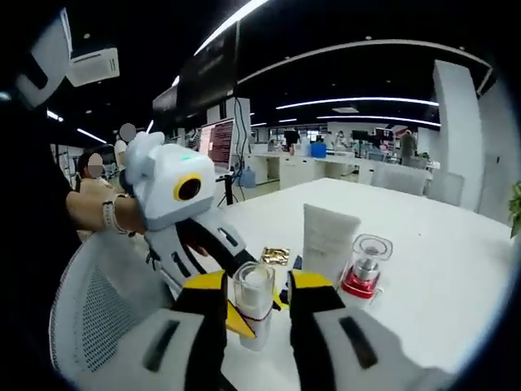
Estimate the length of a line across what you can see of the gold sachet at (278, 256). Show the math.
Real size ≈ 6.4 cm
Endpoints: (261, 255), (289, 257)
Apparent size = √((289 - 261)² + (257 - 255)²) = 28 px
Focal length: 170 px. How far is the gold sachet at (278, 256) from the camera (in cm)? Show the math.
Depth = focal length · real size / apparent size = 170 · 6.4 / 28 = 38.9 cm
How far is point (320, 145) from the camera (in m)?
2.803
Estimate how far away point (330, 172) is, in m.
3.075
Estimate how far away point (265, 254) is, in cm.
38.7
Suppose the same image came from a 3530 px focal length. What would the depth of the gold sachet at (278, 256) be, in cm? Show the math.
Depth = focal length · real size / apparent size = 3530 · 6.4 / 28 = 806.9 cm
